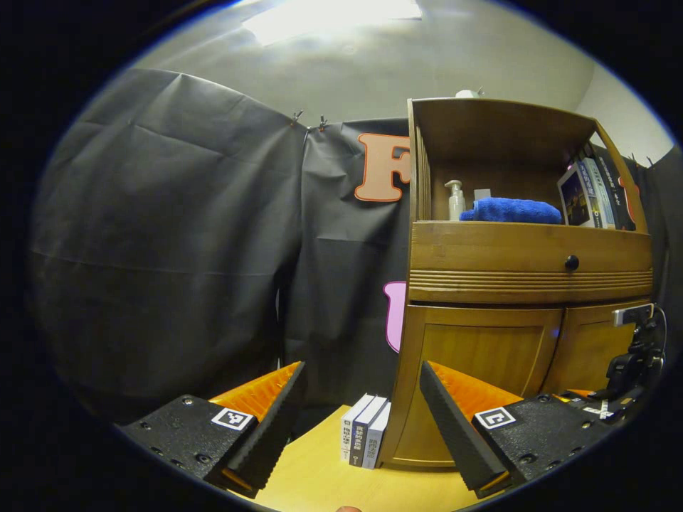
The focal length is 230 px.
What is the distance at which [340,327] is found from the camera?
696 mm

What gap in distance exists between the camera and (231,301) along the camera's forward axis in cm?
50.4

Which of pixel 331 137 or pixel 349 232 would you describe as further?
pixel 331 137

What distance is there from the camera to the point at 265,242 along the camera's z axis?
60.1cm

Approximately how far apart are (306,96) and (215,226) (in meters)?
0.955

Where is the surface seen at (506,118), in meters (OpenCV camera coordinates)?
(0.430, -0.434, 0.383)

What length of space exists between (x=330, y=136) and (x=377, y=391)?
3.918 ft

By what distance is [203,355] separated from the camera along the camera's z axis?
421 millimetres

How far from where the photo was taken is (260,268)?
0.574 metres

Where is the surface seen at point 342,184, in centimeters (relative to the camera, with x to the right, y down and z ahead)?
(0.0, -30.0, 80.5)

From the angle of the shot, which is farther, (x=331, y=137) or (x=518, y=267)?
(x=331, y=137)

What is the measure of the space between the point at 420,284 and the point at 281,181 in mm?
582

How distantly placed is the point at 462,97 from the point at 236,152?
644 mm

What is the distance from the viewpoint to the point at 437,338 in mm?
310

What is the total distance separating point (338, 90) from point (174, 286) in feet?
3.849

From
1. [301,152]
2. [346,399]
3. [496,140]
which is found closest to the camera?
[496,140]

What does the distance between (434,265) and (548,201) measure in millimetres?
589

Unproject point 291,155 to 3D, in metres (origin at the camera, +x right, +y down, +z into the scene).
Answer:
(-0.193, -0.420, 0.754)

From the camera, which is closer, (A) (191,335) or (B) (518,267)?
(B) (518,267)

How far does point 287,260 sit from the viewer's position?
2.124 feet

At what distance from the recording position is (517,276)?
260 mm

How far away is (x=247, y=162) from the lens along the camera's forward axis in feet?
1.925

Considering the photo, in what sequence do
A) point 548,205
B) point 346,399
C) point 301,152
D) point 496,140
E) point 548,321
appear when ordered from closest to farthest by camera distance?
1. point 548,321
2. point 548,205
3. point 496,140
4. point 346,399
5. point 301,152
